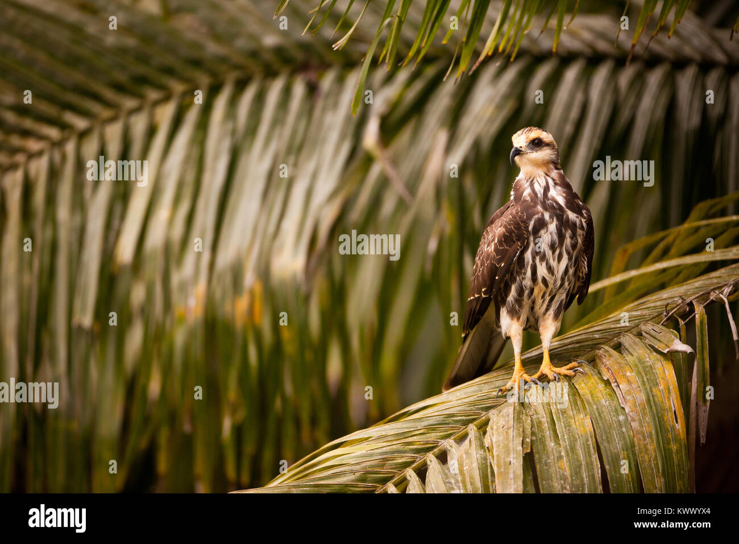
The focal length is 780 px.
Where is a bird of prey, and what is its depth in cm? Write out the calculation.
Location: (527, 266)
Edges: (499, 391), (552, 137)
Apparent size = sqrt((552 - 499)**2 + (391 - 137)**2) = 259 px
Physical size ~ 37.0 cm
Distance from the camera = focal length * physical size / apparent size = 780 * 37.0 / 259 = 111.4 cm
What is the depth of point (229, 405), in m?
1.24
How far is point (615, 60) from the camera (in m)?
1.27
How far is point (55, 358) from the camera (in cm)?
131.3
